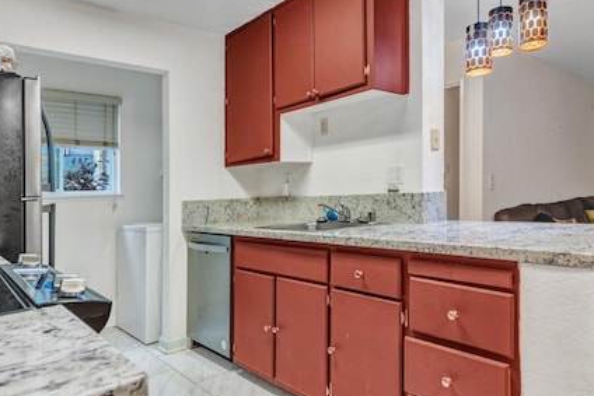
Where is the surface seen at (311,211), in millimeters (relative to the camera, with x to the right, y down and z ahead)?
(109, 95, 2868)

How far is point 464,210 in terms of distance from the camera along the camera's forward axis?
357 cm

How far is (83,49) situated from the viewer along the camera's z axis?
2.68 m

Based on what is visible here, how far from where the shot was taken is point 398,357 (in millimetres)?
1566

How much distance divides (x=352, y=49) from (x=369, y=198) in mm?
817

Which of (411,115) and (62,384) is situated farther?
(411,115)

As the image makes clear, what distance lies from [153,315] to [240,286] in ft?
3.29

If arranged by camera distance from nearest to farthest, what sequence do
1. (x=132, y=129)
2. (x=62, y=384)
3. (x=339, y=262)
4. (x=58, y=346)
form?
(x=62, y=384), (x=58, y=346), (x=339, y=262), (x=132, y=129)

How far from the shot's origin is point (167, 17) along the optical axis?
9.48 ft

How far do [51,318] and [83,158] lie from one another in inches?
126

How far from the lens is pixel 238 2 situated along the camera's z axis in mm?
2659

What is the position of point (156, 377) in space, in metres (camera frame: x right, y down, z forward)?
(-0.80, 1.03, 2.53)

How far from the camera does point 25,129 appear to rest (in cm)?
180

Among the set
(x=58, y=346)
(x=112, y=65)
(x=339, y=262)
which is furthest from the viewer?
(x=112, y=65)

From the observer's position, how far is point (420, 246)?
56.8 inches

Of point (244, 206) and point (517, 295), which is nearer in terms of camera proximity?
point (517, 295)

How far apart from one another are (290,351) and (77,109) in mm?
2607

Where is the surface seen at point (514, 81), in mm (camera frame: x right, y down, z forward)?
(2042, -1087, 3787)

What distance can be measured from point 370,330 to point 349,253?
0.32 m

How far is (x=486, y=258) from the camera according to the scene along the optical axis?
127 cm

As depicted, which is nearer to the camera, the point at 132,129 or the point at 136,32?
the point at 136,32

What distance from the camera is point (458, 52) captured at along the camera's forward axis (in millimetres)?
3519

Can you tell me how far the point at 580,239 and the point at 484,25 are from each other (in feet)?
4.02
